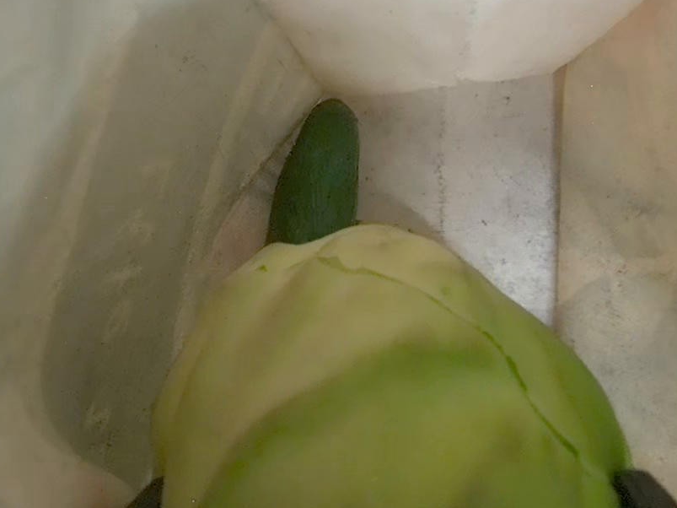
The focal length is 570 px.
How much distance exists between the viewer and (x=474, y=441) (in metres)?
0.08

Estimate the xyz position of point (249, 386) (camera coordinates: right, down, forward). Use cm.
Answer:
(-1.2, 1.7, 8.2)

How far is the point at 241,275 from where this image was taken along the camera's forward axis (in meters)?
0.10

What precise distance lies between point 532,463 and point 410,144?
16.7 cm

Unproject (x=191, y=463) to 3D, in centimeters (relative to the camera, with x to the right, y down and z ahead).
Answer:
(-1.9, 2.6, 8.1)

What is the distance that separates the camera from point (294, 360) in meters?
0.08

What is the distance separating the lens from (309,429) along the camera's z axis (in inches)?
3.01

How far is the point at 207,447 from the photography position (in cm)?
8.1

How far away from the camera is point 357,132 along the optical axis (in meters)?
0.22

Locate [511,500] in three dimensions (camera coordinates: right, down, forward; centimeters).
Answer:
(2.2, 2.9, 7.4)

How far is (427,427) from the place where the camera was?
0.08 m

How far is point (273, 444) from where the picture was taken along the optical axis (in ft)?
0.25

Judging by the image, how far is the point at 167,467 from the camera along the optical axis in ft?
0.28

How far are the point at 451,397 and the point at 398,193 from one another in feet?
0.52
